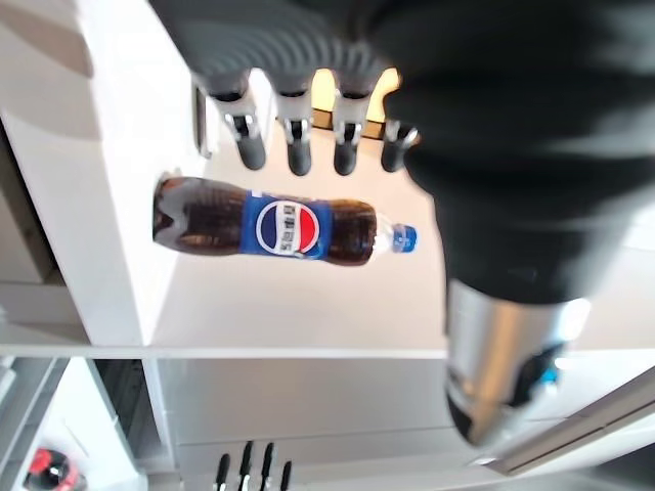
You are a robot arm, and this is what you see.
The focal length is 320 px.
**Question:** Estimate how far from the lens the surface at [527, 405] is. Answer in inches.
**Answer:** 3.2 in

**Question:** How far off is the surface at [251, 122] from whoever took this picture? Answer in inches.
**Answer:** 5.8 in

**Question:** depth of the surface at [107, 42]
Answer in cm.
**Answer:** 14.0 cm

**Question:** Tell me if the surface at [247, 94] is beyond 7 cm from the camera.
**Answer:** yes

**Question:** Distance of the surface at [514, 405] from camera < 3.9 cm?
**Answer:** no

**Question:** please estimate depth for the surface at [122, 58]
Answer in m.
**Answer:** 0.156 m

